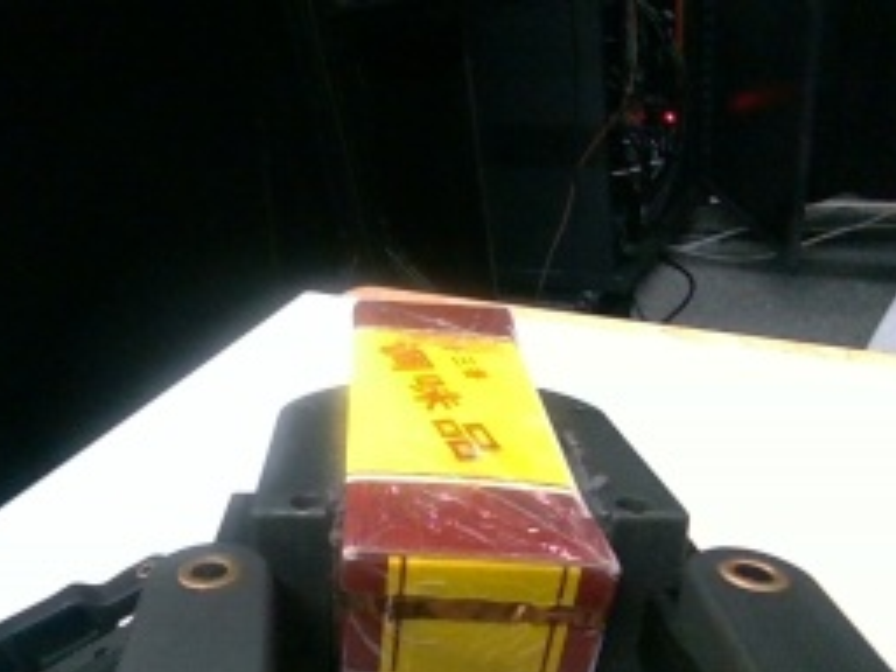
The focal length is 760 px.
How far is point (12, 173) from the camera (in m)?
1.046
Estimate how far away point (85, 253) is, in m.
1.175
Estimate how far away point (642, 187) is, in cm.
187.0
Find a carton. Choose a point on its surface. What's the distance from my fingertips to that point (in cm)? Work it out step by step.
Where the fingertips would meet: at (419, 463), depth ≈ 11.2 cm
Carton: at (460, 526), depth ≈ 7.0 cm
Forward = object depth − fingertip depth = 7.0 − 11.2 = -4.2 cm
Right of the fingertips ≈ 0.0 cm
Down from the fingertips ≈ 0.3 cm
Straight-line distance = √(forward² + right² + down²) = √((-4.2)² + 0.0² + 0.3²) = 4.2 cm
